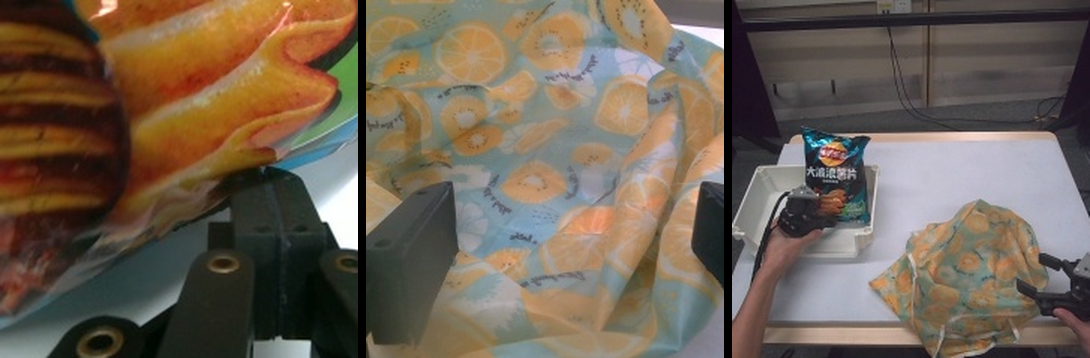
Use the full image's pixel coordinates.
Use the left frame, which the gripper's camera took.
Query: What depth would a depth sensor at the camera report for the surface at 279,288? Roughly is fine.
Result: Approximately 8 centimeters.
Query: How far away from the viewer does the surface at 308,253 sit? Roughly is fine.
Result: Approximately 8 centimeters.
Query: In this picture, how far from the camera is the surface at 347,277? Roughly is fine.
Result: Approximately 7 centimeters.
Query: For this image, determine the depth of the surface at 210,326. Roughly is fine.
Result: Approximately 6 centimeters.
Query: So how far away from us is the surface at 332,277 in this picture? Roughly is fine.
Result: Approximately 7 centimeters.
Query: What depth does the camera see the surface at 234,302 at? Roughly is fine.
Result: Approximately 6 centimeters.
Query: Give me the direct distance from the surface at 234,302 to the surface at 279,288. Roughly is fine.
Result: Approximately 2 centimeters.
